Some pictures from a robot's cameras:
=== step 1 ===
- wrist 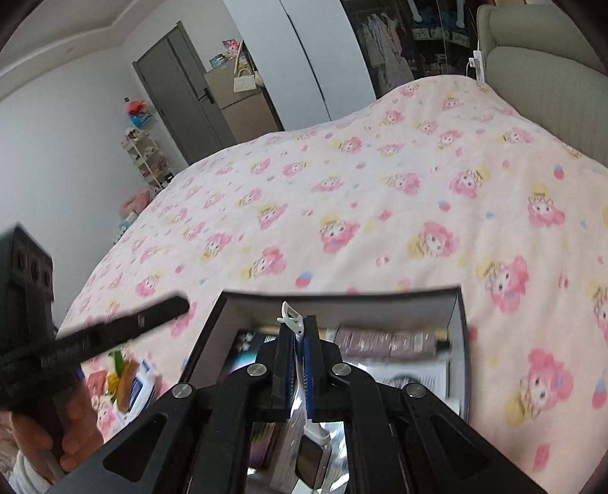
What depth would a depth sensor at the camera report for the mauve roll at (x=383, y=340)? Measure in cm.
25.2 cm
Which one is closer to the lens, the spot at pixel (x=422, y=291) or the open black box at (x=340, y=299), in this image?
The spot at pixel (x=422, y=291)
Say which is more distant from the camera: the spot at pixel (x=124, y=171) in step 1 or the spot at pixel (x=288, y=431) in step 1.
The spot at pixel (x=124, y=171) in step 1
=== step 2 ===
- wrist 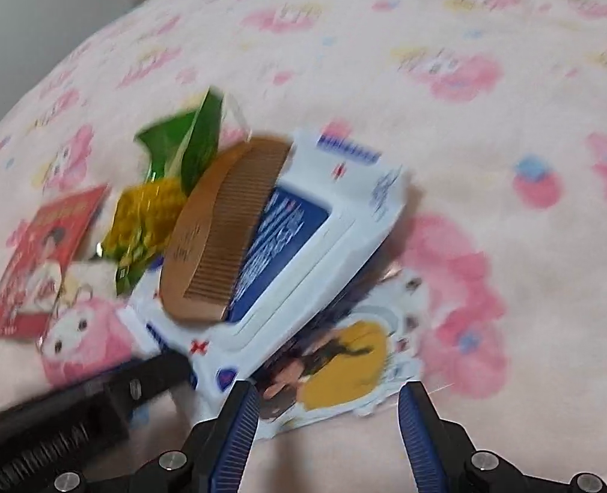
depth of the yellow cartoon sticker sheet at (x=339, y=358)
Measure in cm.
15.0 cm
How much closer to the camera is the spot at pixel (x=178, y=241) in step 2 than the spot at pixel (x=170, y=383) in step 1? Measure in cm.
13.7 cm
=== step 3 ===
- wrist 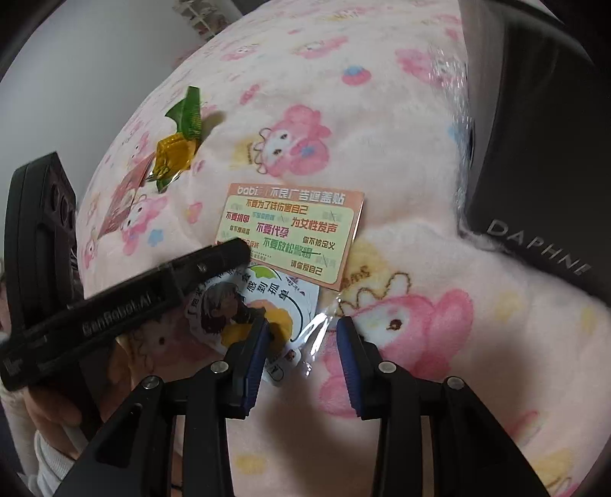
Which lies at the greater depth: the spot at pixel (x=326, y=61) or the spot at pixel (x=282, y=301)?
The spot at pixel (x=326, y=61)
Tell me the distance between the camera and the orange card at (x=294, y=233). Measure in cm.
13.5 cm
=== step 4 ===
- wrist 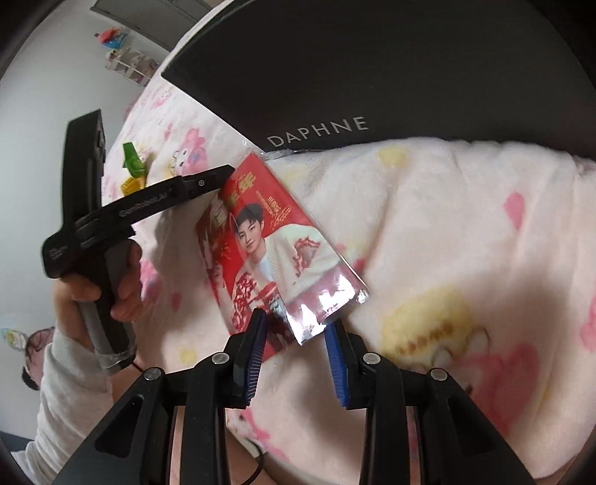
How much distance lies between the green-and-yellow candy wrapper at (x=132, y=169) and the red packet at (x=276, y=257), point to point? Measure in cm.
34.9 cm
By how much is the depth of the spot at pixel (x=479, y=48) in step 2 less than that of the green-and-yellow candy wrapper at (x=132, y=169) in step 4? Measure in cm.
4.6 cm
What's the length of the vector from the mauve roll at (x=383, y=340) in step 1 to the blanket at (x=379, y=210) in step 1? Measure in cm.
28.2 cm
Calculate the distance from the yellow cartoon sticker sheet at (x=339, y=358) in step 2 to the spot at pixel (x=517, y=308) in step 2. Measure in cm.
8.1 cm
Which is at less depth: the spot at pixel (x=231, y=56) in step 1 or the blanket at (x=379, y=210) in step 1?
The blanket at (x=379, y=210) in step 1
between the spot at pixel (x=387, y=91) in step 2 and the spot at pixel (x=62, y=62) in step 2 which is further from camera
The spot at pixel (x=62, y=62) in step 2
